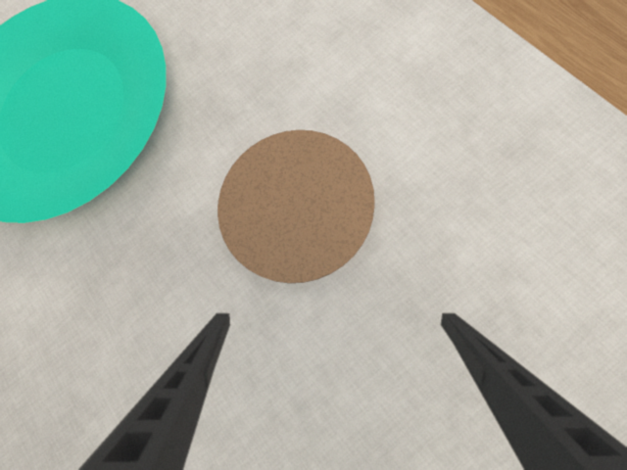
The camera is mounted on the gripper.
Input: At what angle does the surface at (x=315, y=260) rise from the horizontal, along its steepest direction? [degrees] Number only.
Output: 0
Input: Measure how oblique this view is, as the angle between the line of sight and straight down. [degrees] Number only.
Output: 16
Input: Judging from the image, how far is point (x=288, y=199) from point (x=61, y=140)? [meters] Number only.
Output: 0.167
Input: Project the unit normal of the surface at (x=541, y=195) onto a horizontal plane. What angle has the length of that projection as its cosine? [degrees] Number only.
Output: 90
